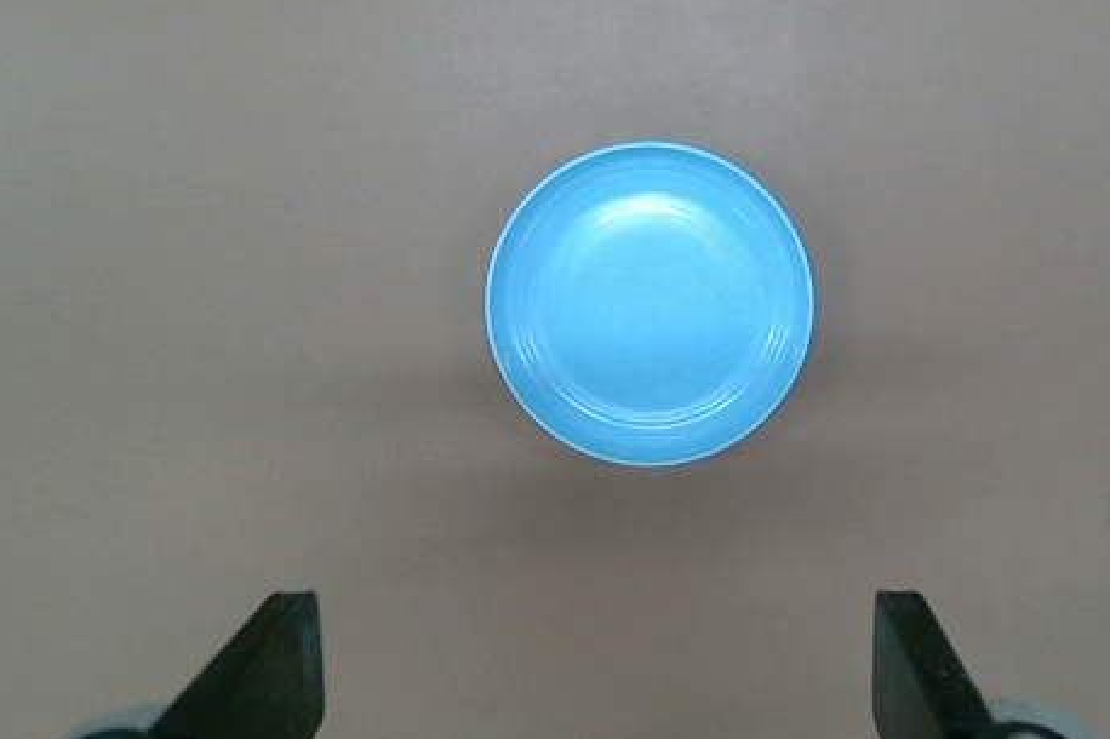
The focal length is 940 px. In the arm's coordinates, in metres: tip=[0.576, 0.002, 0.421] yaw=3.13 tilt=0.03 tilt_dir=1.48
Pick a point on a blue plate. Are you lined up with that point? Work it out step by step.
Blue plate: at (648, 294)
Spot straight below the gripper: (645, 276)
Error right in the picture ≈ 0.001 m
Error up in the picture ≈ -0.012 m
Picture right, in the arm's axes = (cos(yaw), sin(yaw)) = (cos(3.13), sin(3.13)) = (-1.000, 0.012)
Picture up, in the arm's axes = (-sin(yaw), cos(yaw)) = (-0.012, -1.000)
Move = error right × picture right + error up × picture up = 0.001 × (-1.000, 0.012) + (-0.012) × (-0.012, -1.000) = (-0.001, 0.012) m
Goal = tip + move = (0.576, 0.002) + (-0.001, 0.012) = (0.575, 0.014) m
Distance to move = √((-0.001)² + 0.012²) = 0.012 m
Lined up (within 0.02 m)? 0.012 < 0.02, so yes
